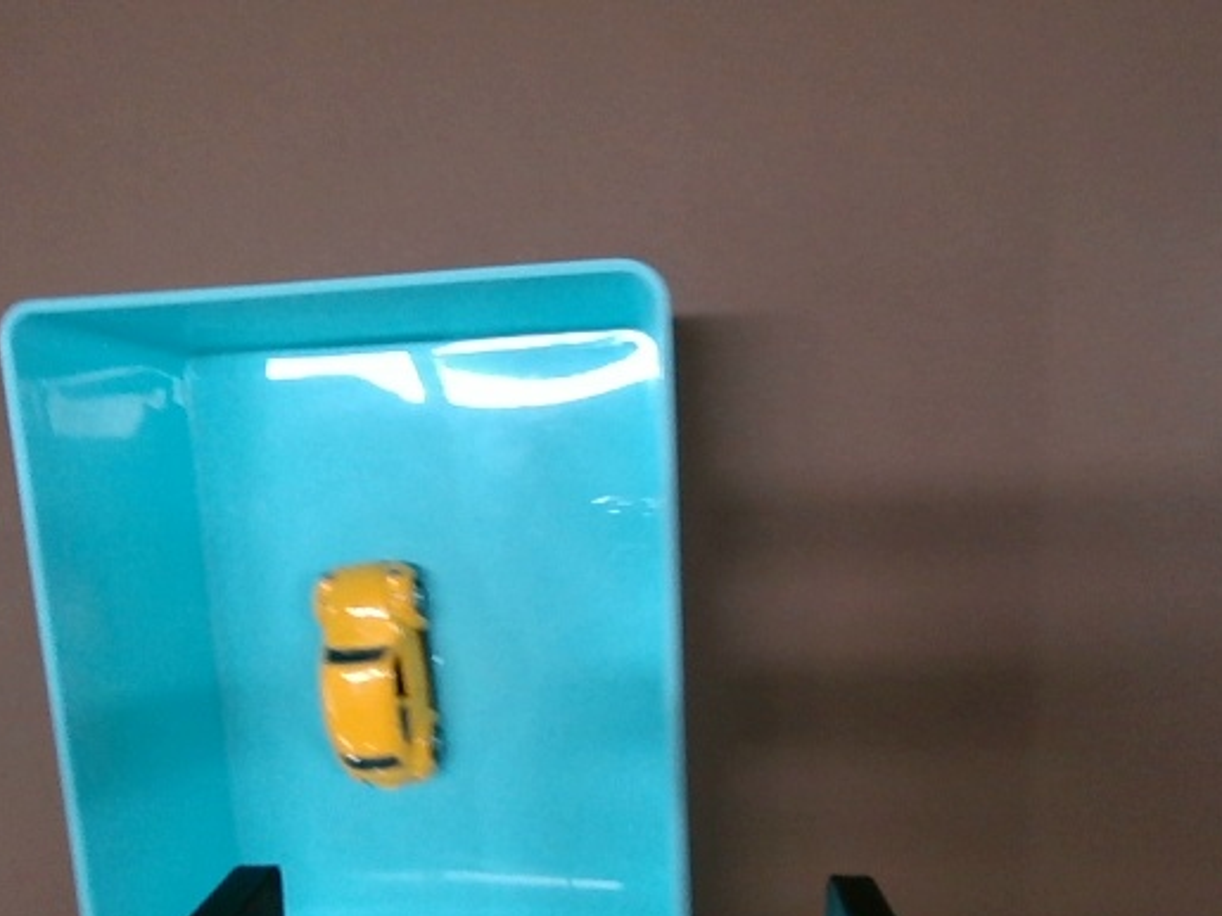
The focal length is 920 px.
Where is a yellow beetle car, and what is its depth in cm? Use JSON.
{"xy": [378, 687], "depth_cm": 41.0}
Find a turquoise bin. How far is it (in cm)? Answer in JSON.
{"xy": [224, 444], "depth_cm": 42.9}
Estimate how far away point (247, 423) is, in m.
0.43
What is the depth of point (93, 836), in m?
0.37
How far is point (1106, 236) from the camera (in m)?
0.37
